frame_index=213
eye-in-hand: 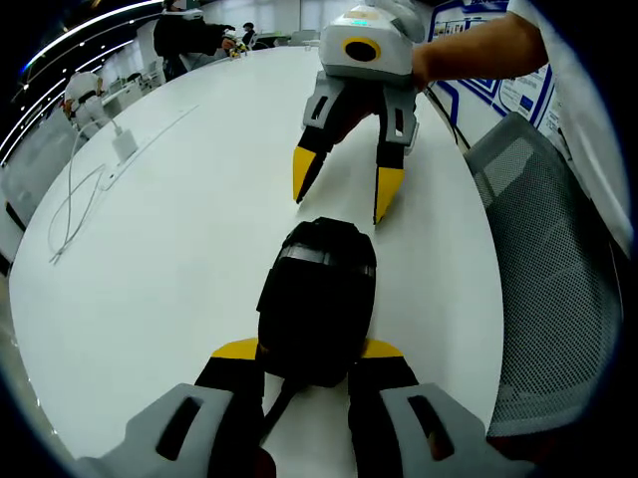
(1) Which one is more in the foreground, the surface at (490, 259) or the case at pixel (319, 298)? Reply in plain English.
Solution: The nearer to the camera, of the surface at (490, 259) and the case at pixel (319, 298), is the case at pixel (319, 298).
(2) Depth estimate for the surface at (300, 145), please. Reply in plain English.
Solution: Looking through the camera, the surface at (300, 145) is about 7.0 inches away.
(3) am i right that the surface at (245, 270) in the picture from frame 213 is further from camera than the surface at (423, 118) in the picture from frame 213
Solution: no
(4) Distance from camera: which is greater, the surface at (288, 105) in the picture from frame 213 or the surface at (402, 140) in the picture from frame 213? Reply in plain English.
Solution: In terms of distance to the camera, between the surface at (288, 105) in the picture from frame 213 and the surface at (402, 140) in the picture from frame 213 the larger belongs to the surface at (288, 105) in the picture from frame 213.
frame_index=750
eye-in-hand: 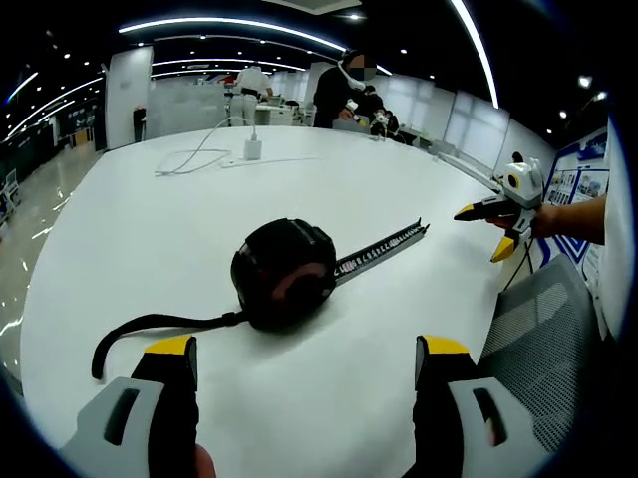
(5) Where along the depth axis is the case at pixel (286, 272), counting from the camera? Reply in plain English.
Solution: Measured from the camera, the case at pixel (286, 272) is 5.4 inches away.
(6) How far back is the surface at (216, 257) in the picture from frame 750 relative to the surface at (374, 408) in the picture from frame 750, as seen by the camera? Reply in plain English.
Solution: The front-to-back separation from the surface at (374, 408) in the picture from frame 750 back to the surface at (216, 257) in the picture from frame 750 is 3.9 inches.
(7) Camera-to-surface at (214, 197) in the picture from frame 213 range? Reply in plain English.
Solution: Seen from the camera, the surface at (214, 197) in the picture from frame 213 lies at a depth of 8.1 inches.
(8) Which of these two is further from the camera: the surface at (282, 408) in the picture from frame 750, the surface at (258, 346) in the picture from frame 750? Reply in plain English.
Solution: Between the surface at (282, 408) in the picture from frame 750 and the surface at (258, 346) in the picture from frame 750, the one lying at greater depth is the surface at (258, 346) in the picture from frame 750.
